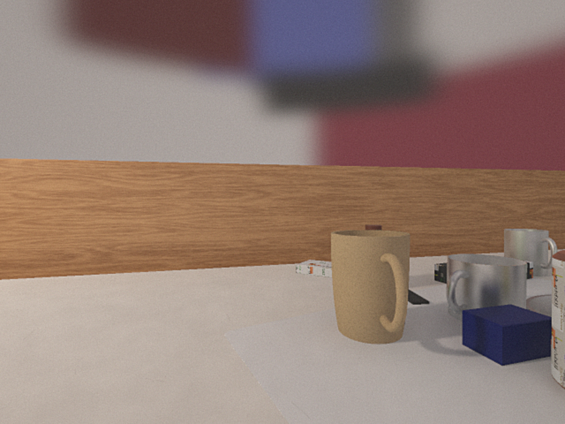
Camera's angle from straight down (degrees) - 89 deg
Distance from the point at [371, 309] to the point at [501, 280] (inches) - 6.8 inches
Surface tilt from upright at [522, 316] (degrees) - 90 deg
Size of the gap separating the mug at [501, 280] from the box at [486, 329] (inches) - 0.7 inches
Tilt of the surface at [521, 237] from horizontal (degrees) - 90 deg
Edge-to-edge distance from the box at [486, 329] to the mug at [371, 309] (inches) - 2.1 inches
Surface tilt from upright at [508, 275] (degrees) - 0 deg
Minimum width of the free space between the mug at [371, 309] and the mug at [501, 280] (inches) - 2.1 inches
